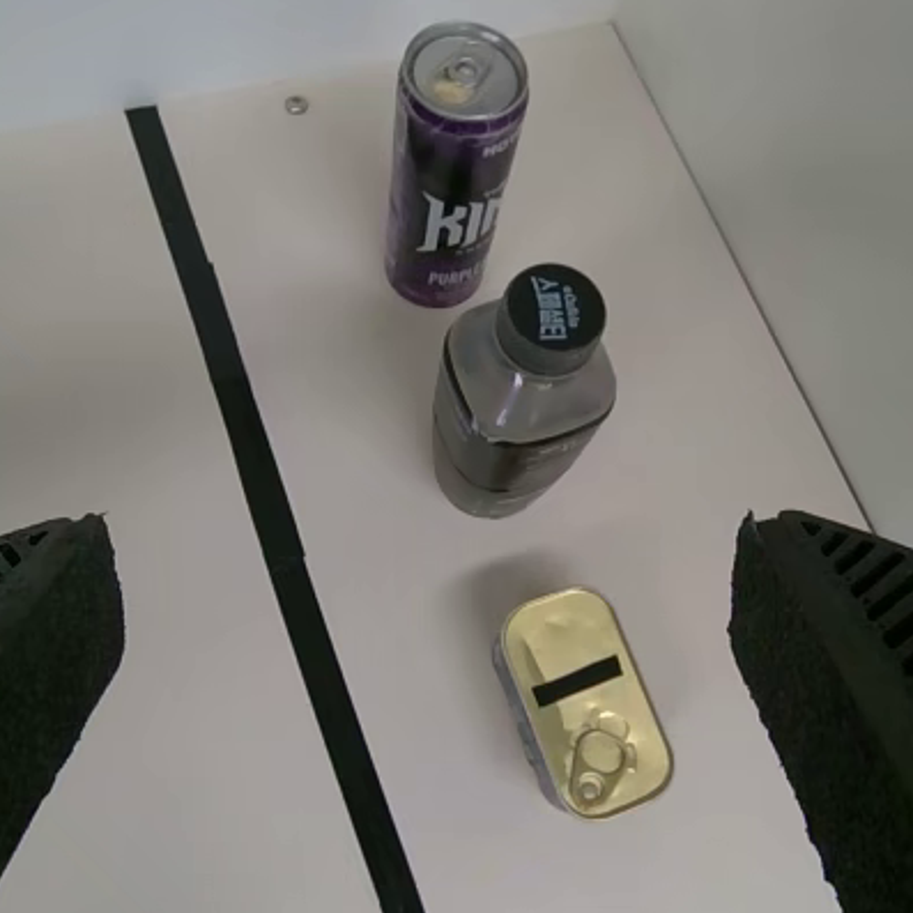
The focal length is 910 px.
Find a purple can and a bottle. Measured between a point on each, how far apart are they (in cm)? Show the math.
Purple can: at (461, 79), depth ≈ 38.4 cm
Bottle: at (527, 389), depth ≈ 35.4 cm
Gap across the image ≈ 13.9 cm
Depth gap = 38.4 - 35.4 = 3.0 cm
Total distance = √(gap across the image² + depth gap²) = √(13.9² + 3.0²) = 14.2 cm
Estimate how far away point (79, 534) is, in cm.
10.2
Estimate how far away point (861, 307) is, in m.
0.471
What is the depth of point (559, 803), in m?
0.411
